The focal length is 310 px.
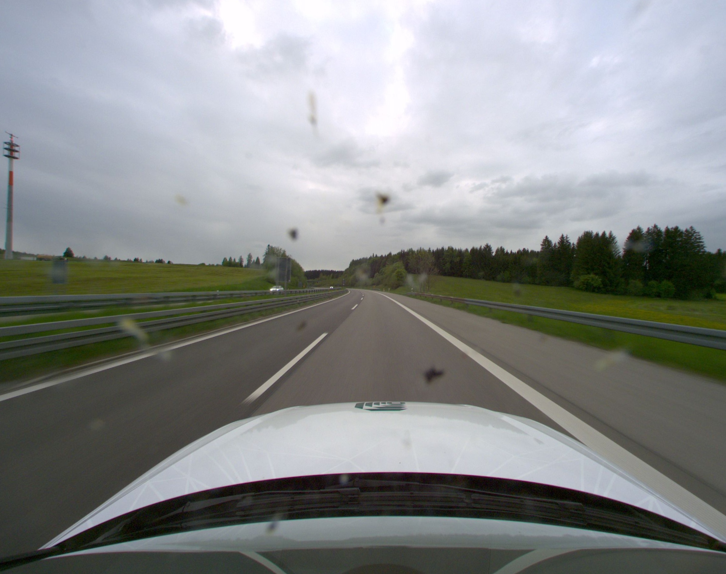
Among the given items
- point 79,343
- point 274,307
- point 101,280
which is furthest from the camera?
point 101,280

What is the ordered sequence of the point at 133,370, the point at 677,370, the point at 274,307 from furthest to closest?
the point at 274,307, the point at 133,370, the point at 677,370

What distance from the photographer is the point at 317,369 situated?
5879 millimetres

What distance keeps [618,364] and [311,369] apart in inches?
227

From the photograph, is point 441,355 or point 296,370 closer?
point 296,370

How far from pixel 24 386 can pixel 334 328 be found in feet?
25.4

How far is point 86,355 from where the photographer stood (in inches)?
269

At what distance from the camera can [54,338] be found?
643 centimetres

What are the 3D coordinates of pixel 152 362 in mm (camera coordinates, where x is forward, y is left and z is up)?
(6859, 4514, -1610)

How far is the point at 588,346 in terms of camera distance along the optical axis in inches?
290

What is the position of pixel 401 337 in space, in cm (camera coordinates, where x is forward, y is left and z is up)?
(934, -118, -150)

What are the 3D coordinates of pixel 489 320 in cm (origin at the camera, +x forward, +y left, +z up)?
(1314, -550, -145)

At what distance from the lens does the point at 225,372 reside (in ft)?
19.1

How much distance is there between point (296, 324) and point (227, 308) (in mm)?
3823

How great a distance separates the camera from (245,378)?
213 inches

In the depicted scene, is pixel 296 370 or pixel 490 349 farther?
pixel 490 349

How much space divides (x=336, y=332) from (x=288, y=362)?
4.17 m

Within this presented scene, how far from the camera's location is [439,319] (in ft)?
45.6

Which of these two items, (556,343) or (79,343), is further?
(556,343)

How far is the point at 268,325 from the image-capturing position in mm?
13293

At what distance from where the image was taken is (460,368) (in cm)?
563

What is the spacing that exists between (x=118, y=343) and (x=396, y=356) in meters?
6.78

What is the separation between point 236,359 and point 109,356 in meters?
3.02
